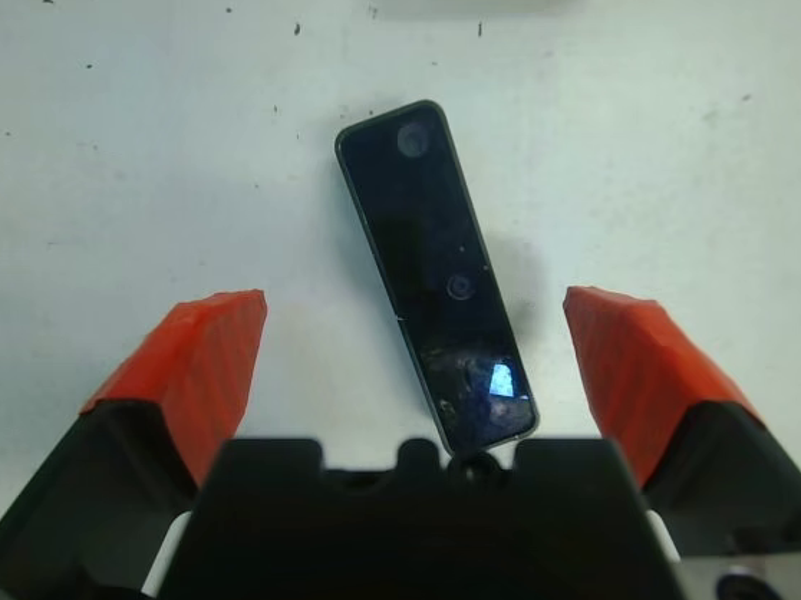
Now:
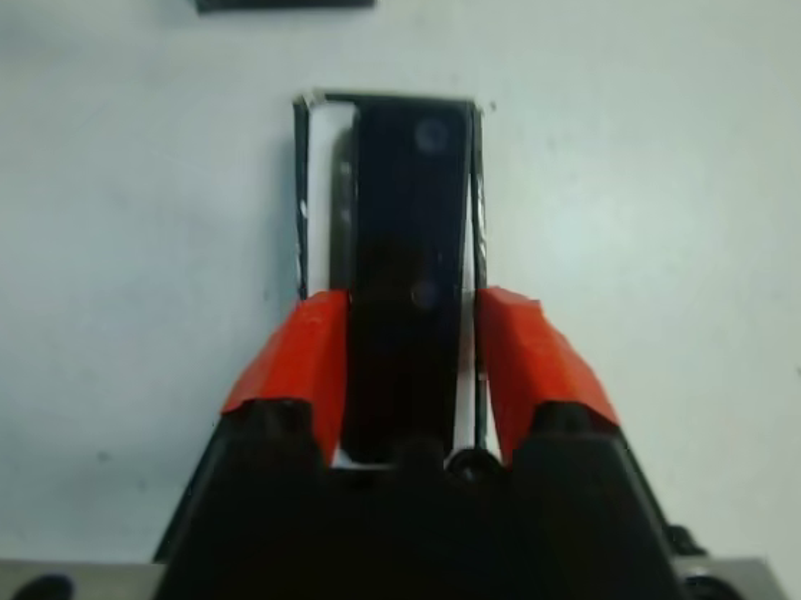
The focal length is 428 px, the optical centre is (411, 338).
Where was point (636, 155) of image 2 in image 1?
out of view
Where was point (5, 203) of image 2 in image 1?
out of view
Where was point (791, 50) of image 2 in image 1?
out of view
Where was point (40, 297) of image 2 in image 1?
out of view
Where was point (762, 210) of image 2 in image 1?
out of view
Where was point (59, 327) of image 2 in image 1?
out of view
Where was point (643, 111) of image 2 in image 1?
out of view
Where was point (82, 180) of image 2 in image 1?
out of view
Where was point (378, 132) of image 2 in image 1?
moved
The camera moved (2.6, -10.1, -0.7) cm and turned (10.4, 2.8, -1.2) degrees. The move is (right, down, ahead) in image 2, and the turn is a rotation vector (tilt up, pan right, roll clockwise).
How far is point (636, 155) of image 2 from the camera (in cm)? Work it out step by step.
Match in image 1: out of view, so can't triangulate
Depth ≈ 14.5 cm
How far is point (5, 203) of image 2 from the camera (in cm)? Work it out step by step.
Match in image 1: out of view, so can't triangulate
Depth ≈ 12.3 cm
